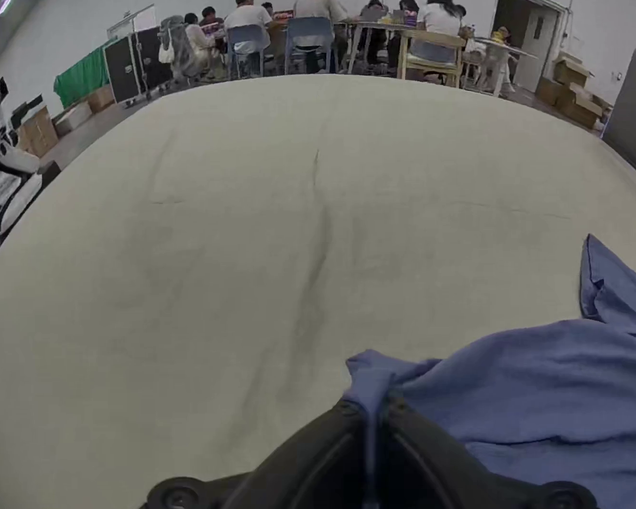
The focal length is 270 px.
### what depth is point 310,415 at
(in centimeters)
16.4

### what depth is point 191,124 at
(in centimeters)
59.5

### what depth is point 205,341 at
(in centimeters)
20.9

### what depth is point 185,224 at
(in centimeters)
31.5

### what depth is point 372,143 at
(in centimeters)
42.5

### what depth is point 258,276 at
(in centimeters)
25.0

